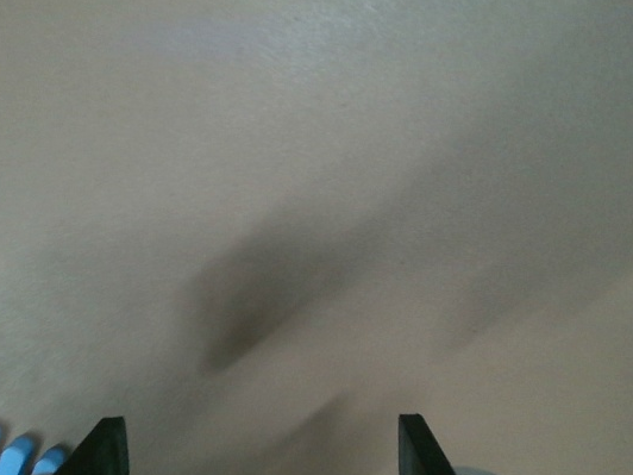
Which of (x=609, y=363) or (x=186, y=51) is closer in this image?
(x=186, y=51)

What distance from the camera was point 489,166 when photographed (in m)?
0.187

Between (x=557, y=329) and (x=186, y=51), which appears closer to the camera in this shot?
(x=186, y=51)

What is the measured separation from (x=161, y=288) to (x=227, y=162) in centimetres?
5.6

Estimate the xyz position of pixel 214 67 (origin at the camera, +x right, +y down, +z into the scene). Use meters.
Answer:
(-0.038, -0.062, 0.169)

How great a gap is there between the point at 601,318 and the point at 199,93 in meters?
0.192

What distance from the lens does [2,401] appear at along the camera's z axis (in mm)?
178

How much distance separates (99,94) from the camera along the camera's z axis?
0.544ft

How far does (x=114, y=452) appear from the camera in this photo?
0.134m

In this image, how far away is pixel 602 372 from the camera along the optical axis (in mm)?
207

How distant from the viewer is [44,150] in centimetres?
16.6

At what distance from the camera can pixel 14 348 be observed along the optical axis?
0.575 ft

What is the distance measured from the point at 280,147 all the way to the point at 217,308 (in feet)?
0.224

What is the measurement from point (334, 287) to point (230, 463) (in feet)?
0.294

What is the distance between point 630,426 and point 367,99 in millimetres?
190

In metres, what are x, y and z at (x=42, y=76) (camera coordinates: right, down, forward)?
(-0.099, -0.058, 0.163)

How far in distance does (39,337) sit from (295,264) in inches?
4.17

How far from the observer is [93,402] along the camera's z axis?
0.598ft

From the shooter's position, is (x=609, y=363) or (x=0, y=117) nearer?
(x=0, y=117)

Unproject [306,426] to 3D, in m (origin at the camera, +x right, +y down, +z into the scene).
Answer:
(-0.004, 0.081, 0.195)

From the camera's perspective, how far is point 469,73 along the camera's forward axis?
0.592 feet
